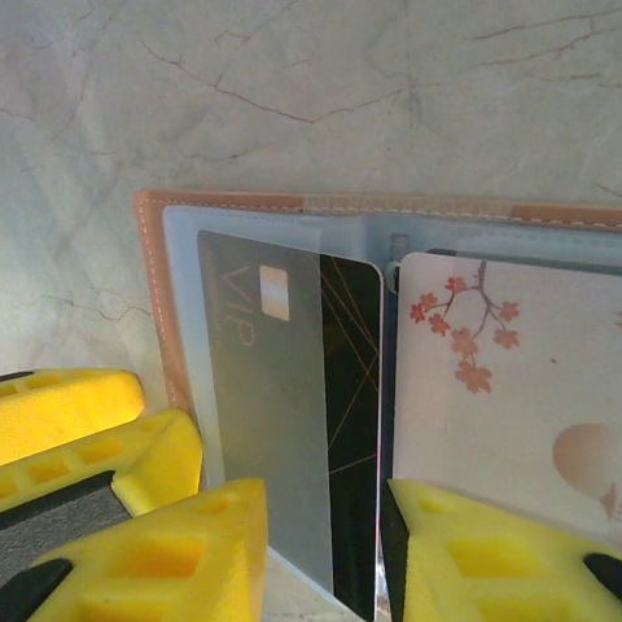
If the image were spun a whole turn in its own plane, would the white blossom-printed card seen at column 556, row 416 lie to the left or right of the credit card seen at column 349, row 416?
Answer:
right
After a horizontal flip of the picture, would the credit card seen at column 349, row 416 sit further to the left or right than the white blossom-printed card seen at column 556, row 416?
Answer:
right
